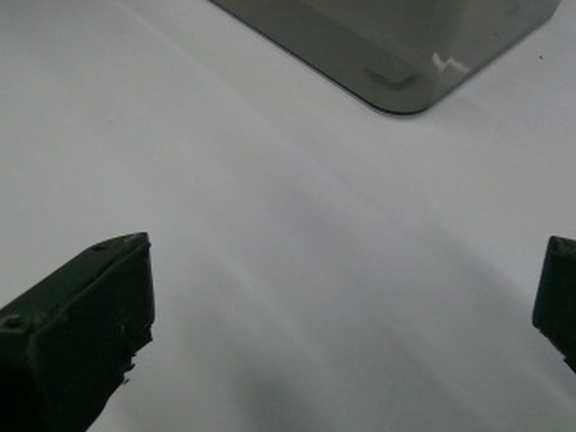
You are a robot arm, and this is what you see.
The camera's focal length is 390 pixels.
Query: How far is the spot at (301, 94) to the box @ (409, 62)?
A: 108 millimeters B: 63 millimeters
Result: B
Query: Is the spot at (213, 278) less than 75 millimeters out from the lens?
A: No B: Yes
Result: A
Query: what depth is the box @ (409, 62) at
A: 895 millimeters B: 204 millimeters C: 427 millimeters D: 97 millimeters
Result: B
Query: The spot at (99, 204) from the spot at (314, 391), distance?
A: 237 millimeters B: 349 millimeters C: 109 millimeters D: 161 millimeters
Result: C
